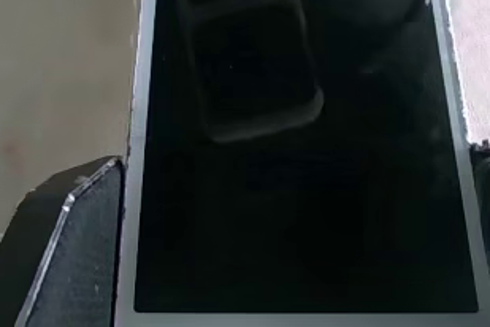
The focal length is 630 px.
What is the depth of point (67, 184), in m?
0.081
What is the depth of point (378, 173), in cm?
9.7
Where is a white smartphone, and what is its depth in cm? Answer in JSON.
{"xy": [303, 294], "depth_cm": 9.0}
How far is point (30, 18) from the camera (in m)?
0.123
